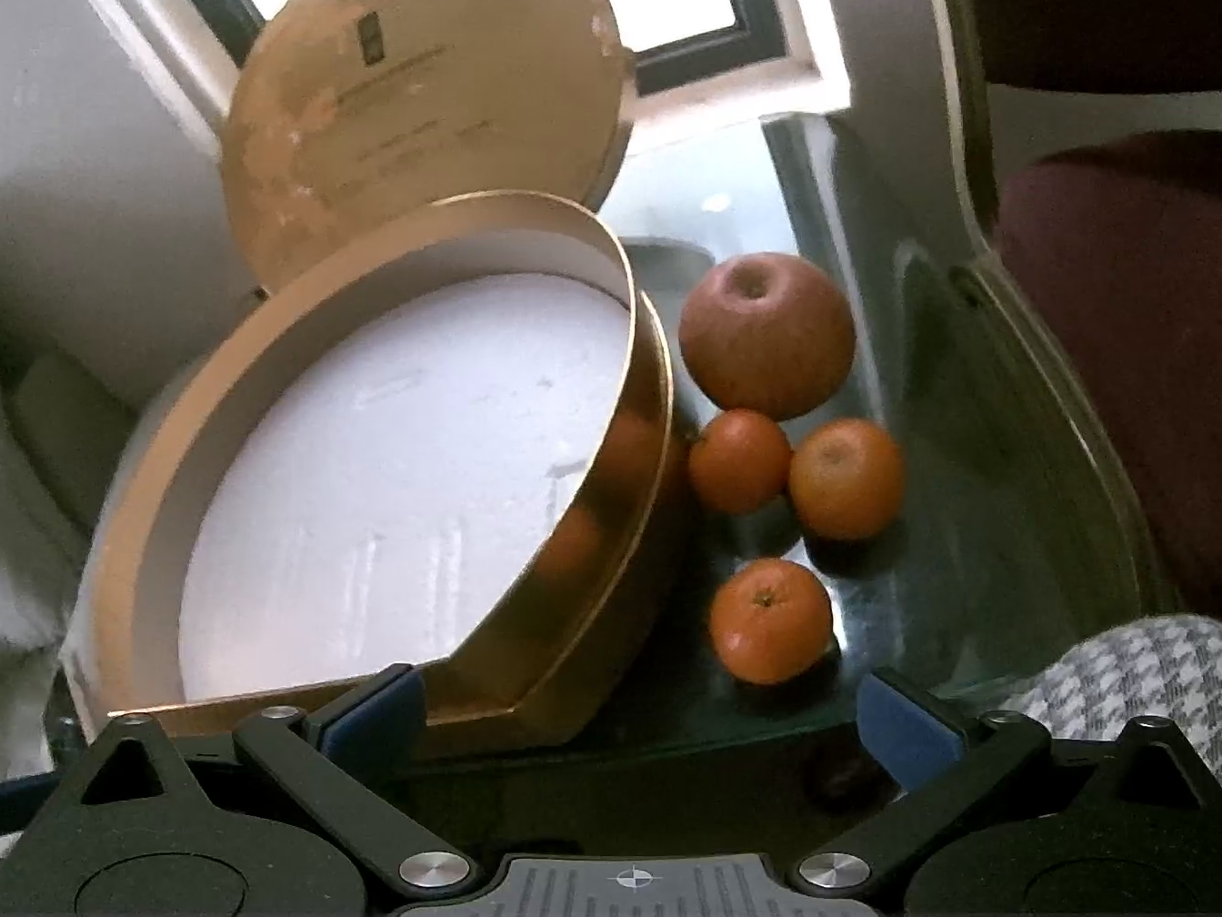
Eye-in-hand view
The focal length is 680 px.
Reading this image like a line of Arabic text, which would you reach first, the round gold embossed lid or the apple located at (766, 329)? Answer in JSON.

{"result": "the apple"}

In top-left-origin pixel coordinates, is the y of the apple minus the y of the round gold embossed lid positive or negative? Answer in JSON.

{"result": "positive"}

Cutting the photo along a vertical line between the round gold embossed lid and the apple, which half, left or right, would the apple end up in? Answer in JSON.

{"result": "right"}

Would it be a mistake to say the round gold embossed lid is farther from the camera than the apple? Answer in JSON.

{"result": "no"}

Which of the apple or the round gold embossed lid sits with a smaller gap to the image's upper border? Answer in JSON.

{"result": "the round gold embossed lid"}

